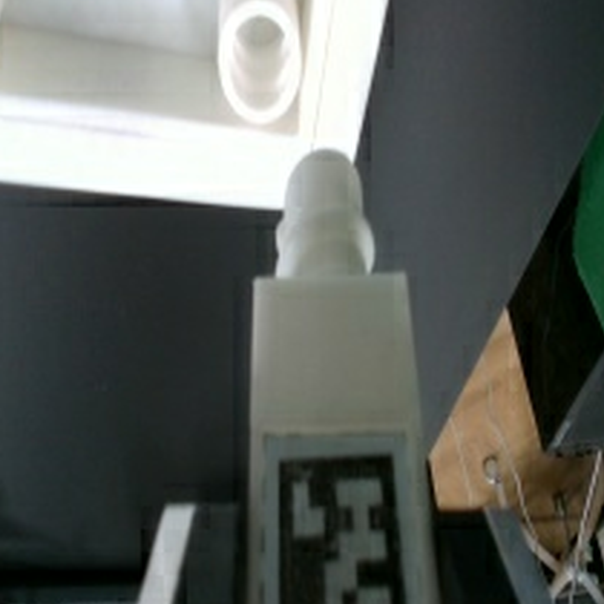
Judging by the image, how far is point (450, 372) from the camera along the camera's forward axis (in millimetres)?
358

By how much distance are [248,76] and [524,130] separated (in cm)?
15.5

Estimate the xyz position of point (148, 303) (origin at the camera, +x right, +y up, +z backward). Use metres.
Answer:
(-0.096, 0.000, -0.286)

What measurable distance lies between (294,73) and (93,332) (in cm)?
18.1

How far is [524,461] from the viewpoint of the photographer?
1927 mm

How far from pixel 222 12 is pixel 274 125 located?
0.04m

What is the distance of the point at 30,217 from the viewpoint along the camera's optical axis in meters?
0.24

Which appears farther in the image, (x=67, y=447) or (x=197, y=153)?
(x=67, y=447)

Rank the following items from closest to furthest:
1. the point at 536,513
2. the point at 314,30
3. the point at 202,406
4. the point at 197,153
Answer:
1. the point at 314,30
2. the point at 197,153
3. the point at 202,406
4. the point at 536,513

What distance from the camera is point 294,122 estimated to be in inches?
7.85

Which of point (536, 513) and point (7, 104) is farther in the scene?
point (536, 513)

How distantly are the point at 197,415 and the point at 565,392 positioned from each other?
92.4cm

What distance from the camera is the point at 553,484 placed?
208.5 cm

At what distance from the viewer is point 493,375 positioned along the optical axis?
158.6 cm

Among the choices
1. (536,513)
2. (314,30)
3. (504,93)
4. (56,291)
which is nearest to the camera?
(314,30)

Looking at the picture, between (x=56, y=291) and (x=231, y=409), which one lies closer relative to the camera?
(x=56, y=291)

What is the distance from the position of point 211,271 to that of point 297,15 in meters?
0.12

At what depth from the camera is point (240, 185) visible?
20.9 centimetres

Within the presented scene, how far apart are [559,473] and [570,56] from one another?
2147mm

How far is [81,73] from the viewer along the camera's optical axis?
0.620 ft

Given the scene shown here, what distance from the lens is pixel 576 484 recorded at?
2149 millimetres

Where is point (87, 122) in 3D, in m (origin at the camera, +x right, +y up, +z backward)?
(-0.087, 0.041, -0.187)

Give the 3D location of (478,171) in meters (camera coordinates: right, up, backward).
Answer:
(0.101, 0.042, -0.259)
